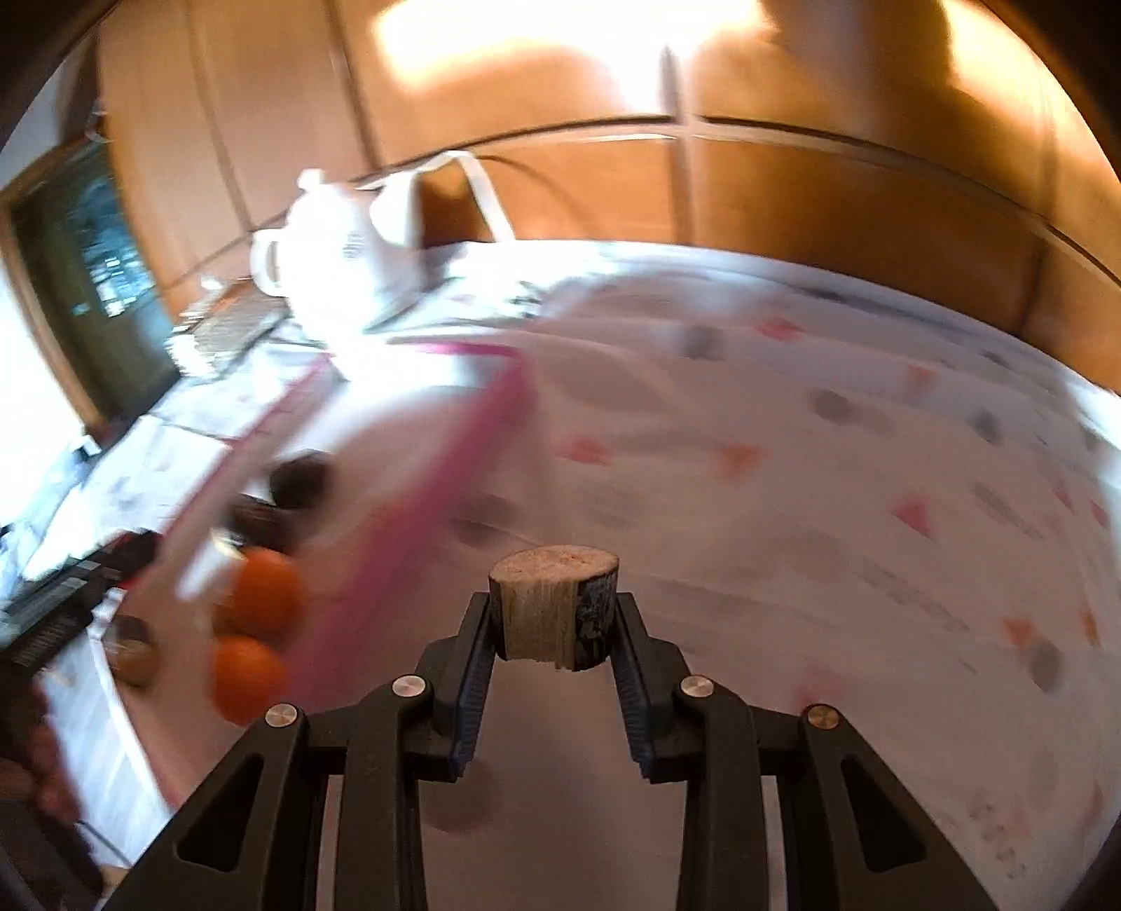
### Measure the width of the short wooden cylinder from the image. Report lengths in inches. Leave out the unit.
1.2

